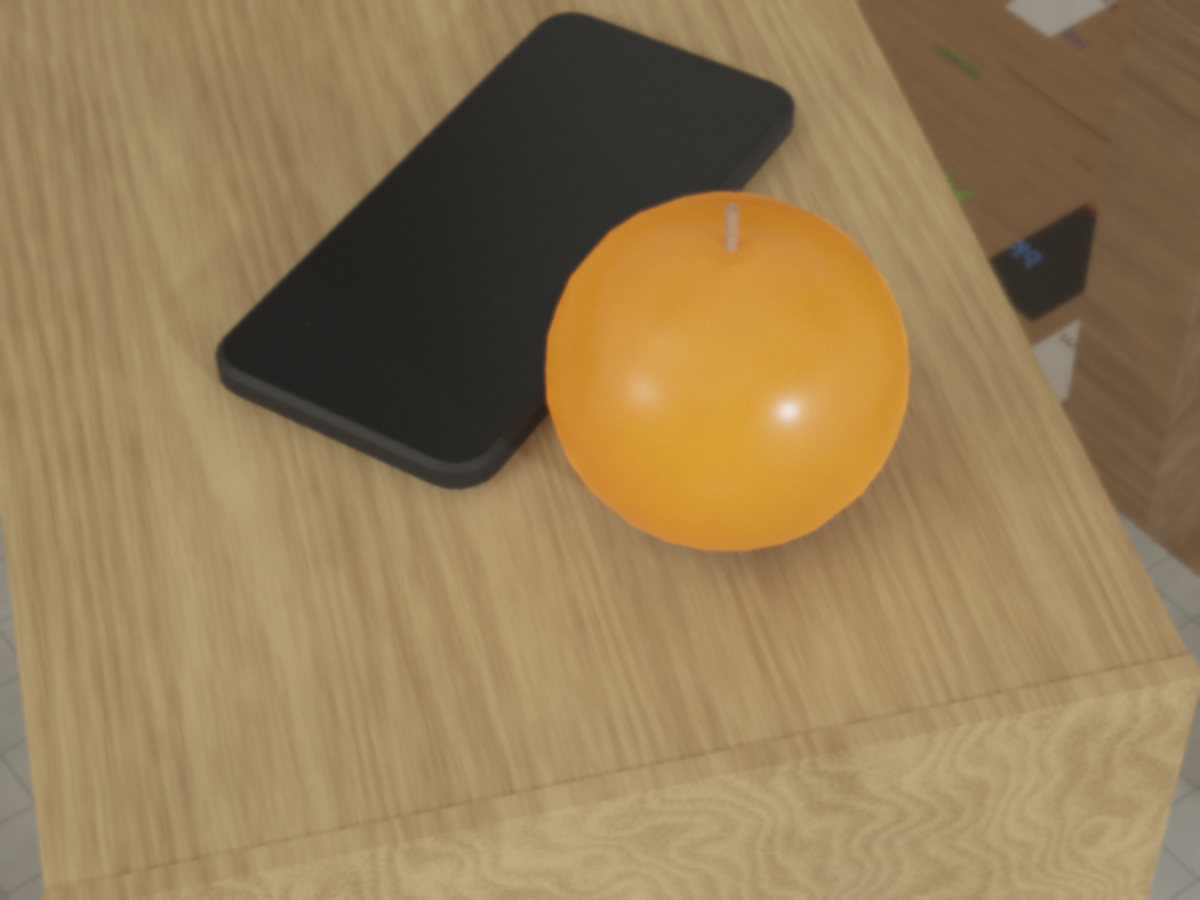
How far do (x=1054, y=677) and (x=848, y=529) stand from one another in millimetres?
55

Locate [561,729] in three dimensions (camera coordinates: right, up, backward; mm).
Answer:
(-8, -55, -514)

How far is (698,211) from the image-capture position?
51.9cm

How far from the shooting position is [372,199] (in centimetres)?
61.0

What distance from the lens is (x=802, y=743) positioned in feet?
1.675

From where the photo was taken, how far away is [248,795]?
1.655 feet

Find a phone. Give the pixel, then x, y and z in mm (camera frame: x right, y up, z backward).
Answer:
(493, 245), at (-24, 47, -599)

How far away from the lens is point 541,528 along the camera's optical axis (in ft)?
1.806

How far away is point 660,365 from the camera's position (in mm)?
500

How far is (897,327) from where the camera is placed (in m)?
0.521

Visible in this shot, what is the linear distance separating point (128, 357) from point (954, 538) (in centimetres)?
18.8

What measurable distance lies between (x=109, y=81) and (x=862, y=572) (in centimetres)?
24.0

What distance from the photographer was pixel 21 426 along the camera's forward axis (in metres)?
0.573

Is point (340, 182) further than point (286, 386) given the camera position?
Yes

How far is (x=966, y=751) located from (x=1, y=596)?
53.0 centimetres

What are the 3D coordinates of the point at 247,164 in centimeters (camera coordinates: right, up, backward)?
(-8.5, 6.9, -63.2)

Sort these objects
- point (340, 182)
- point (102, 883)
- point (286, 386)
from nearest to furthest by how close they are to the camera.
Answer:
point (102, 883) → point (286, 386) → point (340, 182)
